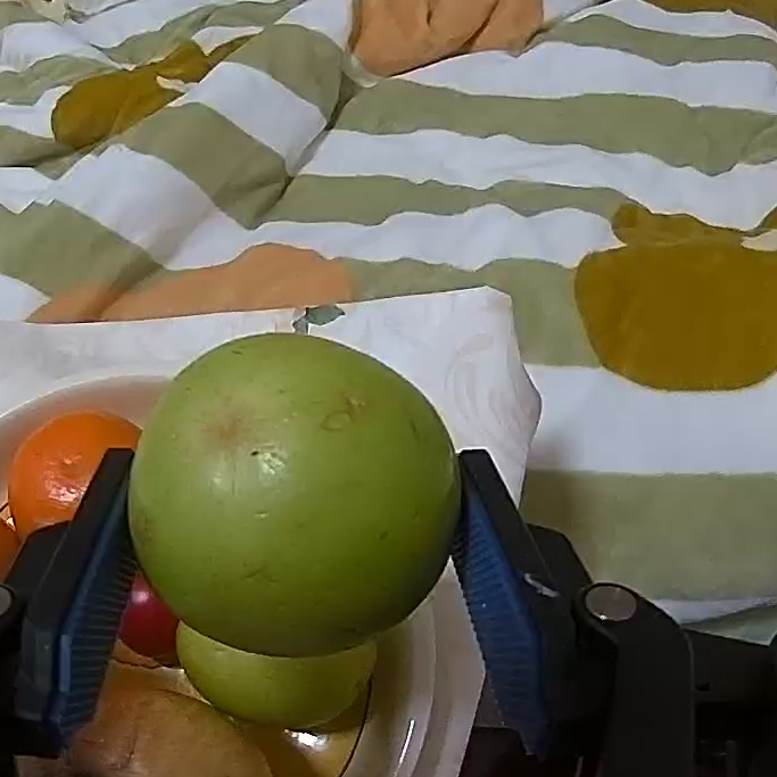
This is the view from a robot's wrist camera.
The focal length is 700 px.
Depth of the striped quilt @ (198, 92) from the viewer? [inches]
24.4 in
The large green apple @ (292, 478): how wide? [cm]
4.7 cm
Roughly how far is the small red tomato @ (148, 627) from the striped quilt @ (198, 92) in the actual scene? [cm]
51.2 cm
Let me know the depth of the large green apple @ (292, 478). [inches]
3.4 in
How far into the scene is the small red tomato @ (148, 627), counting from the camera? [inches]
7.7 in
